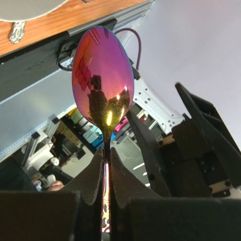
Estimate the distance between the camera and pixel 62,52.
a. 474 millimetres b. 105 millimetres c. 223 millimetres d. 1010 millimetres
a
distance from the shiny purple spoon at 103,81 to pixel 180,66?
a. 707 millimetres b. 357 millimetres c. 1400 millimetres
a
From the camera, how far is the shiny purple spoon at 103,81?
a. 209 millimetres b. 116 millimetres
b
So how far away from us is pixel 8,183 in this picture?
a. 950 millimetres b. 464 millimetres c. 226 millimetres
a
Could you estimate how much farther pixel 153,105 is from the camera than pixel 118,73?
a. 434 millimetres b. 1181 millimetres c. 715 millimetres
a
depth of pixel 180,66
a. 459 millimetres b. 768 millimetres c. 1284 millimetres
b
I need to know: is pixel 12,116 over 840 millimetres from the camera?
a. No b. Yes
a
does the camera sit more than 900 millimetres from pixel 73,39
a. No b. Yes
a
